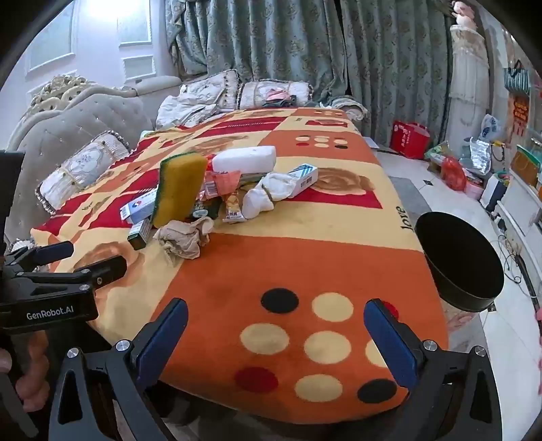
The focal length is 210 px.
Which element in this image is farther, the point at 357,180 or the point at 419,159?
the point at 419,159

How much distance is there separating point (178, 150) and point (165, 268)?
20.81 inches

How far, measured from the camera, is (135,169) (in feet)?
2.242

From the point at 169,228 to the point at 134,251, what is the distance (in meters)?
0.092

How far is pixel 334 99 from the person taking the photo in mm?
1480

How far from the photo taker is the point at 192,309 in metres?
0.193

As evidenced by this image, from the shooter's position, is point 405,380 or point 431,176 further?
point 431,176

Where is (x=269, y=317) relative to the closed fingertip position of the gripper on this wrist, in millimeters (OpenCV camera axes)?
(-4, 33, 55)

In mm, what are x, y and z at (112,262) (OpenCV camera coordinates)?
(-123, 16, 126)

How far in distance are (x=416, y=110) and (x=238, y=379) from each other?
2.644m

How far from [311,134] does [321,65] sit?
159.7cm

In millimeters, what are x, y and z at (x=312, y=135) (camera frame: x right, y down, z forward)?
(123, -323, 571)

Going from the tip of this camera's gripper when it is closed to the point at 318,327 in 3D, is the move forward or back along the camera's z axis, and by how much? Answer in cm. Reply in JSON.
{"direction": "forward", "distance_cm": 4.3}

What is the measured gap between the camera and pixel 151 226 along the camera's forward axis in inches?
11.78

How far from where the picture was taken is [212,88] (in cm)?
157.3

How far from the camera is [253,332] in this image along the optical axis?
0.174 meters

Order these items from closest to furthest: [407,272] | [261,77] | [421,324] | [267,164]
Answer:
[421,324] → [407,272] → [267,164] → [261,77]

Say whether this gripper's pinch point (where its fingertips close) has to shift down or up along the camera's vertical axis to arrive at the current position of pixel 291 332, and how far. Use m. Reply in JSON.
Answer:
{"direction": "down", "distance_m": 0.044}

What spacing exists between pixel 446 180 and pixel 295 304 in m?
1.982

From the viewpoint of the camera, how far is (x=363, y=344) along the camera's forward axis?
0.508 ft

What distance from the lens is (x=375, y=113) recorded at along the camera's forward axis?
169.1 centimetres

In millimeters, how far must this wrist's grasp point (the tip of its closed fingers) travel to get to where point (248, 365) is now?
74

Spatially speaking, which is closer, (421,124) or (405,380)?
(405,380)

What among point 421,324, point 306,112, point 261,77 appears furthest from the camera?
point 261,77

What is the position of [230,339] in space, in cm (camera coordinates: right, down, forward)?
(-3.8, 8.7, 17.0)

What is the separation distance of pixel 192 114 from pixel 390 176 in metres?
1.692

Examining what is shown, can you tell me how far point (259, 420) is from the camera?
11.8 cm
